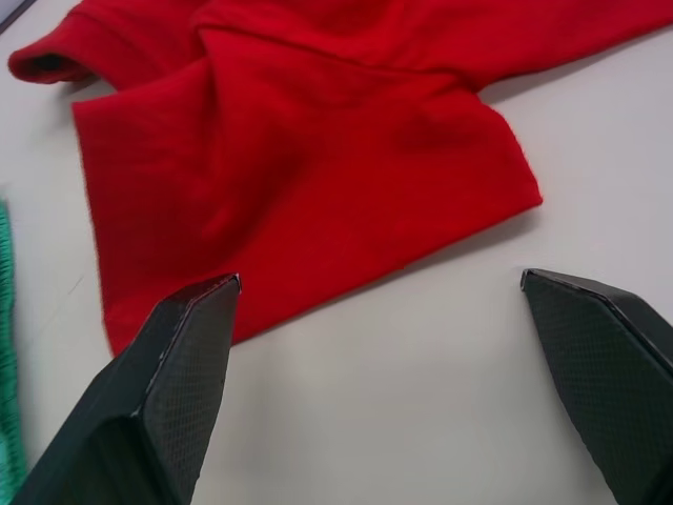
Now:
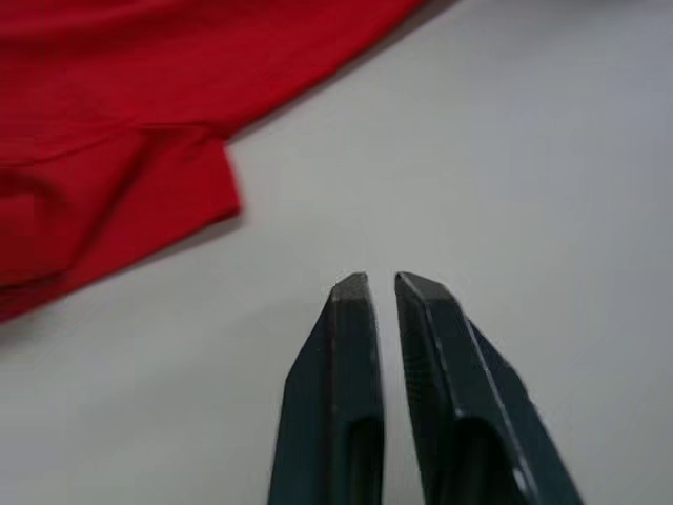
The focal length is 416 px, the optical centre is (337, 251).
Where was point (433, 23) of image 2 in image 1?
out of view
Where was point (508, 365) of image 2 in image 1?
on the gripper
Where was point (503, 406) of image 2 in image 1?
on the gripper
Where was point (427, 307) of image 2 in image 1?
on the gripper
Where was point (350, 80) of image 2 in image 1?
out of view
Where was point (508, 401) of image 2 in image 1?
on the gripper
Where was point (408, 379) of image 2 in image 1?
on the gripper
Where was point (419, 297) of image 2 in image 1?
on the gripper
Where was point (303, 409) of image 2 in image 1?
on the gripper
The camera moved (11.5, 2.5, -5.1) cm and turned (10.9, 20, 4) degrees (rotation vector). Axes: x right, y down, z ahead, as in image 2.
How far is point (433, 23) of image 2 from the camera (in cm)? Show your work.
Match in image 1: out of view, so can't triangulate
Estimated depth ≈ 22.8 cm
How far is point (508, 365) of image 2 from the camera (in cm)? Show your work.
Match in image 1: it moves with the camera, so can't triangulate
Estimated depth ≈ 6.6 cm
